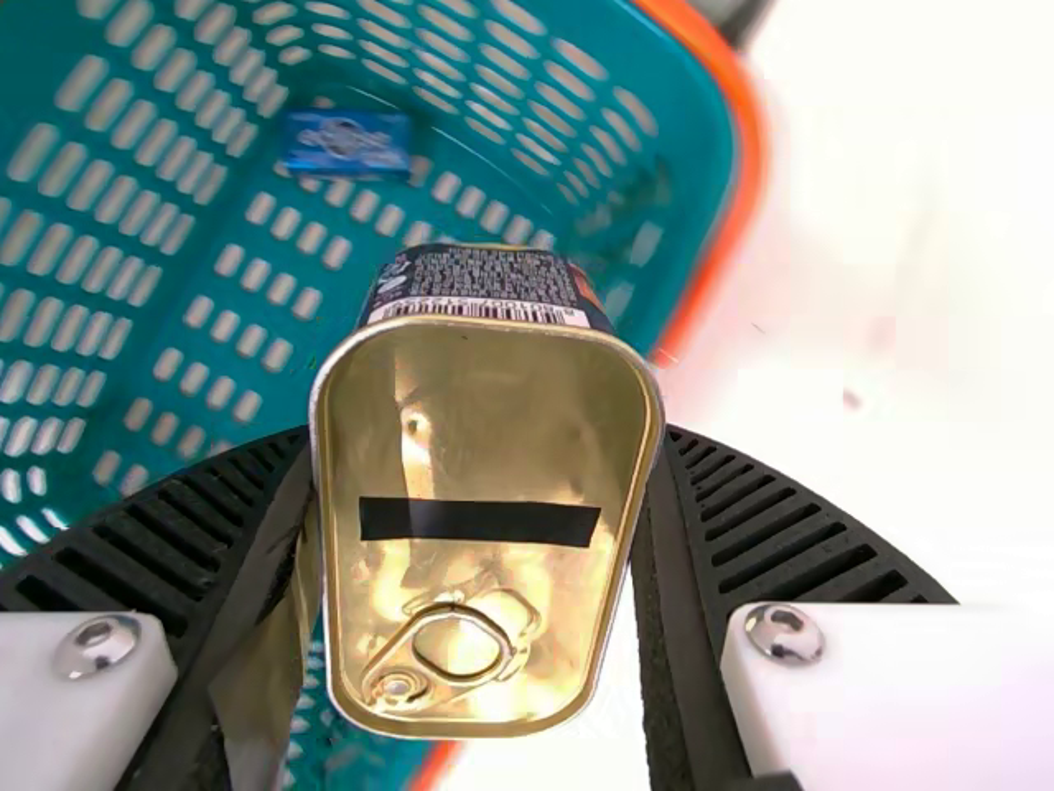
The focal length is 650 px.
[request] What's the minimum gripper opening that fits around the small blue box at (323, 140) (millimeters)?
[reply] About 38 mm, judging by the image.
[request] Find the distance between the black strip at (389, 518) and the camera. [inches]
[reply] I'd say 4.3 in.
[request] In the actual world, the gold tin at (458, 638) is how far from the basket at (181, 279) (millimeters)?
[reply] They're about 347 mm apart.
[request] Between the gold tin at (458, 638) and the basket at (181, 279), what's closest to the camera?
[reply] The gold tin is in front.
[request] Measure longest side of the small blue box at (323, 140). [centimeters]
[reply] Maybe 7.4 cm.
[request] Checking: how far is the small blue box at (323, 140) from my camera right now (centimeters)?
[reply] Roughly 38.4 cm.
